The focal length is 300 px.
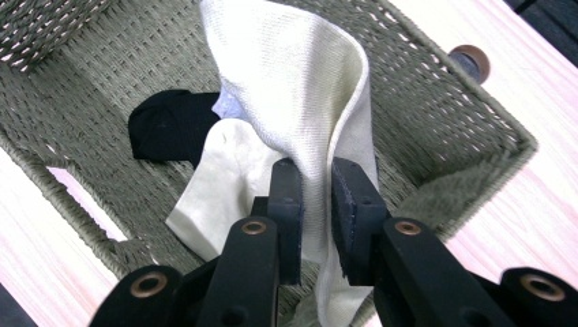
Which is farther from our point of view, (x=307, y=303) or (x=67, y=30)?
(x=67, y=30)

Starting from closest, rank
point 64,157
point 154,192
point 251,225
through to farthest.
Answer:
point 251,225
point 64,157
point 154,192

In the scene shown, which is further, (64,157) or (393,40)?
(64,157)

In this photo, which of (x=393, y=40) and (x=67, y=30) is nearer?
(x=393, y=40)

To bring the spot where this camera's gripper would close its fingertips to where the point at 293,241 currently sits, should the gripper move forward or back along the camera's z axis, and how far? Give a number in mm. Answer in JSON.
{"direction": "back", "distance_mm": 35}

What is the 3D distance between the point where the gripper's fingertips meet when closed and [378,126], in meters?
0.22

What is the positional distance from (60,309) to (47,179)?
7.27 inches

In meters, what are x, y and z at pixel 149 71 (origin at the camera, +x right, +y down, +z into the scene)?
(-0.151, -0.099, 0.319)

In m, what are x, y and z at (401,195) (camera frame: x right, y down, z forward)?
(0.116, 0.033, 0.305)

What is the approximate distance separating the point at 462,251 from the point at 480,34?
23.7 cm

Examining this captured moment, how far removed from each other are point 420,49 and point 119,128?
295mm

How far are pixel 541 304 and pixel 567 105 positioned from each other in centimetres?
38.1

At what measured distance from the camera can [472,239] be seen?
0.30m

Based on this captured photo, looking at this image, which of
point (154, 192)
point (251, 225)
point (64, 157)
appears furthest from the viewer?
point (154, 192)

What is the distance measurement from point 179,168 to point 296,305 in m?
0.18

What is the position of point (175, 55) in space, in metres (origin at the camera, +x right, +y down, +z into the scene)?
(-0.123, -0.117, 0.320)

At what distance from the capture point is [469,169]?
237mm

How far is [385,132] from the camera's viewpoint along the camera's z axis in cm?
31.1

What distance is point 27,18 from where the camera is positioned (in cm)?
27.2

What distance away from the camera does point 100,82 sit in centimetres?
31.7

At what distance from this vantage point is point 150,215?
0.29 meters

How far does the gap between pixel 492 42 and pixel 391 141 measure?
16.2 centimetres

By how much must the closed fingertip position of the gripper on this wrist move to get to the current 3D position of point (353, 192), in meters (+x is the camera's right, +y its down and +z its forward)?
(0.009, 0.002, -0.031)

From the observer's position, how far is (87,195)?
9.55 inches

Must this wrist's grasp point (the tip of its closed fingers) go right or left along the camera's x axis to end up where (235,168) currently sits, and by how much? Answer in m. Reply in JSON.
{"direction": "left", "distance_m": 0.055}

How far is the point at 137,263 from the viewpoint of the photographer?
20.8 cm

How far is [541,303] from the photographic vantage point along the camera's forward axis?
5.3 centimetres
